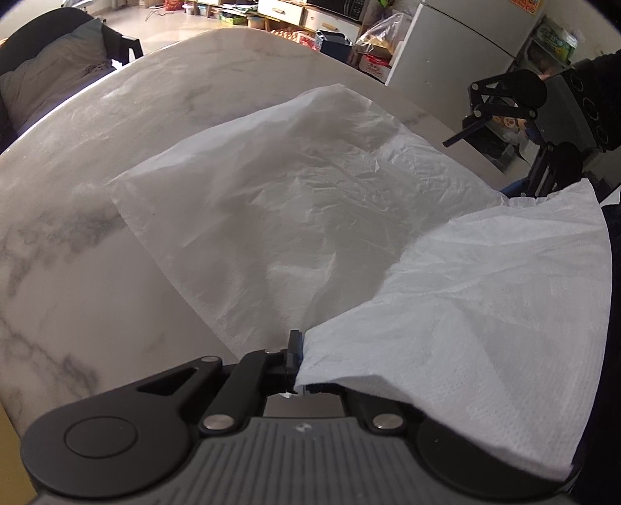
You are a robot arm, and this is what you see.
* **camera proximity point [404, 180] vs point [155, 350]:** Point [155, 350].
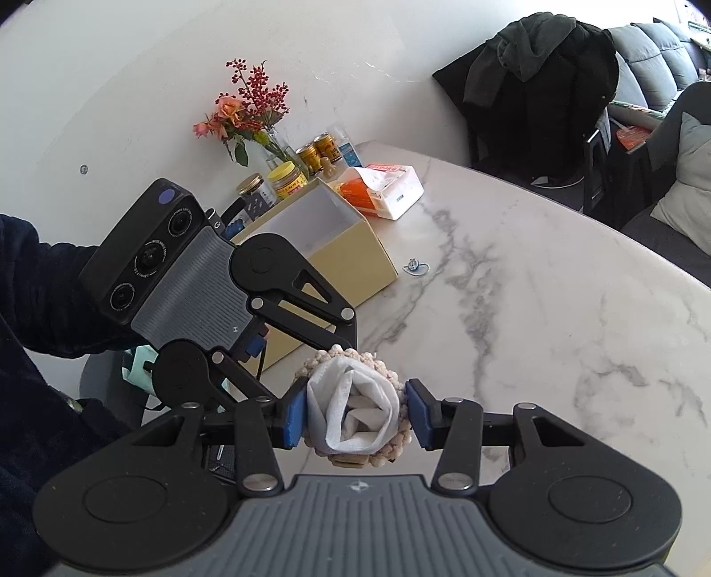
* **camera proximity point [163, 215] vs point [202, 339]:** Point [163, 215].
